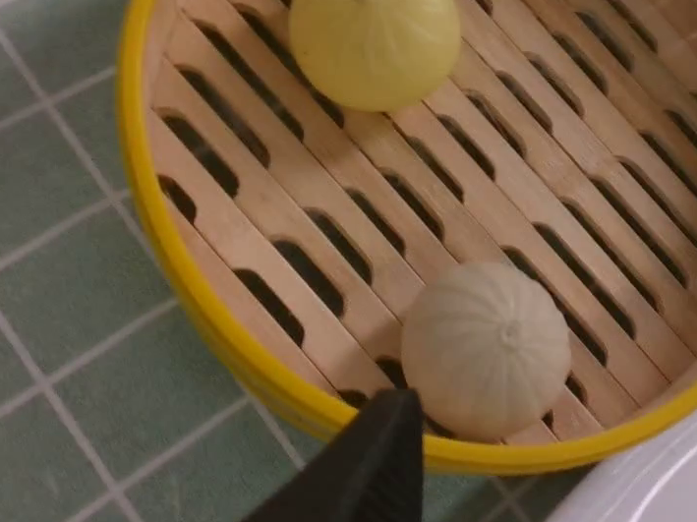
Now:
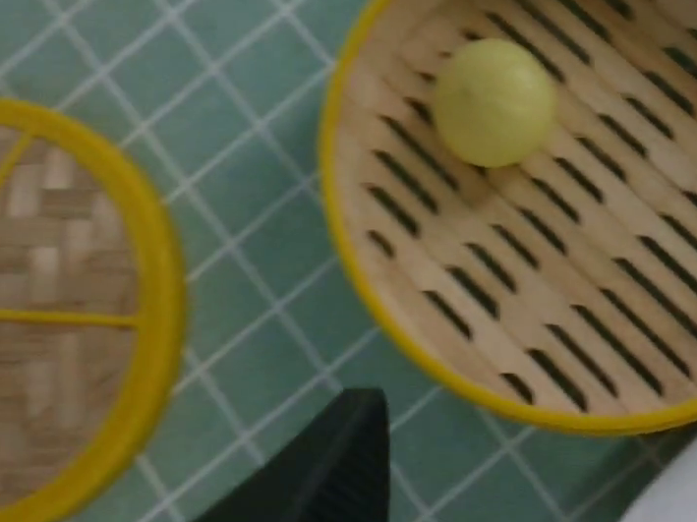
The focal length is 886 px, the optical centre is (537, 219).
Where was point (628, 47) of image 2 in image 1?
[536, 2]
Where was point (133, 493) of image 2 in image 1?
out of view
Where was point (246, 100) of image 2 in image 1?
out of view
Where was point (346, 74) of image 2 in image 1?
out of view
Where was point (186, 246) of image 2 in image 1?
out of view
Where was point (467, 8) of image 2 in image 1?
out of view
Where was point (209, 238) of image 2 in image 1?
out of view
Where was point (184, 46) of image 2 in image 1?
out of view
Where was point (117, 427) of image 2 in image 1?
out of view
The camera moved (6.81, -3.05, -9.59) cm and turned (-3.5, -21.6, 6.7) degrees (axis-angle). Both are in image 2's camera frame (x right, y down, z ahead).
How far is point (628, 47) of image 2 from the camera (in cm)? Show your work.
Same point in image 1: (536, 2)
Lens distortion: small
Without the rotation = (536, 2) rotated by (3.5, 21.6, -6.7) degrees = (857, -93)
Parallax in x = 857 − 628 = 229 px
Pixels from centre = 857 − 537 = 320 px
Depth = (focal length × move right − pixels from centre × move ahead) / parallax = (886 × 6.81 − 320 × (-9.59)) / 229 = (6033.66 − (-3068.8)) / 229 = 9102.46 / 229 = 39.7 cm
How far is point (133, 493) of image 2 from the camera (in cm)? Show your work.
Same point in image 1: out of view, so can't triangulate
Depth by eye ≈ 43.3 cm
